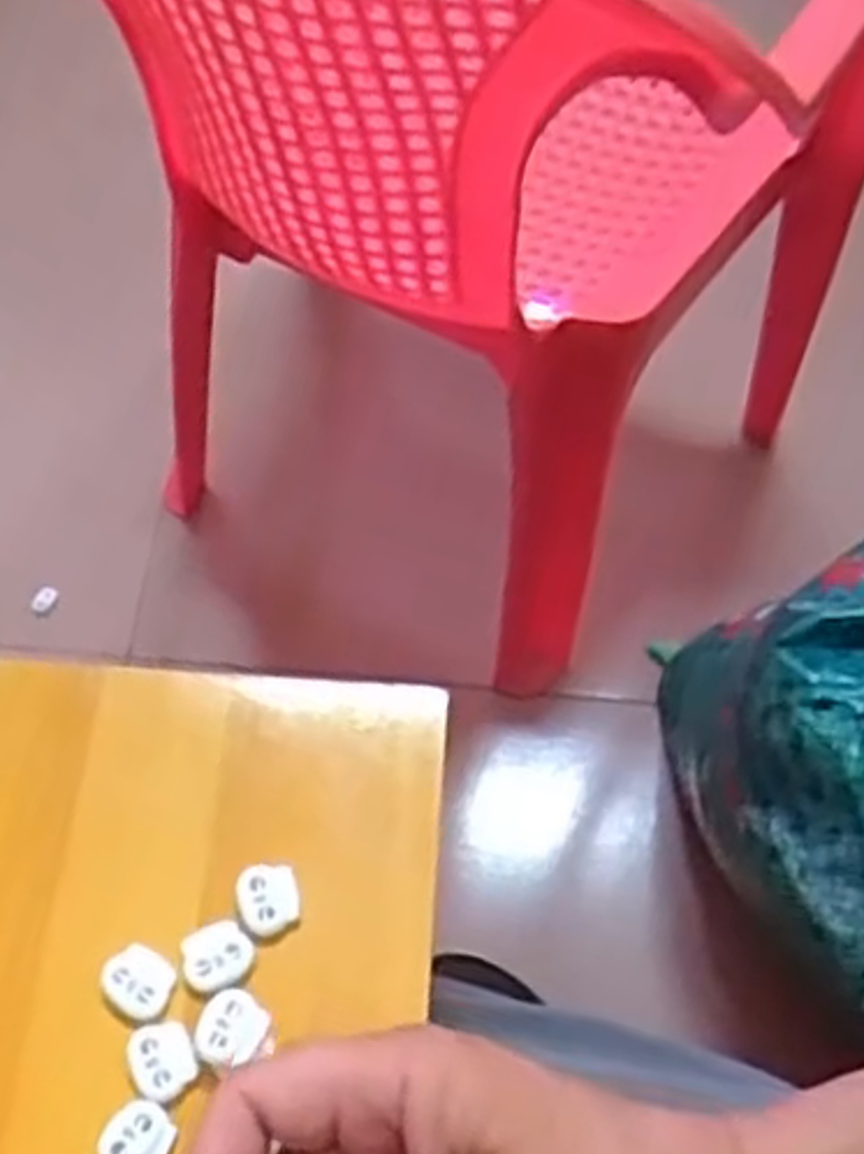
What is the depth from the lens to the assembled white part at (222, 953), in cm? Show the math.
Edges: (179, 957), (256, 957)
Real span parallel to the image plane ~ 2.4 cm
Apparent span = 256 - 179 = 77 px
Focal length ~ 1370 px
Depth = focal length * real span / apparent span = 1370 * 2.4 / 77 = 42.7 cm
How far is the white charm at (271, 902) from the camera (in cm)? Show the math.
Edges: (267, 863), (267, 941)
Real span parallel to the image plane ~ 2.5 cm
Apparent span = 941 - 863 = 78 px
Depth = focal length * real span / apparent span = 1370 * 2.5 / 78 = 43.9 cm
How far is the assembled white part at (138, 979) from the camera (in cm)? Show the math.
Edges: (135, 943), (135, 1026)
Real span parallel to the image plane ~ 2.6 cm
Apparent span = 1026 - 943 = 83 px
Depth = focal length * real span / apparent span = 1370 * 2.6 / 83 = 42.9 cm
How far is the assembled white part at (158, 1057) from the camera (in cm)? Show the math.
Edges: (163, 1020), (163, 1104)
Real span parallel to the image plane ~ 2.5 cm
Apparent span = 1104 - 1020 = 84 px
Depth = focal length * real span / apparent span = 1370 * 2.5 / 84 = 40.8 cm
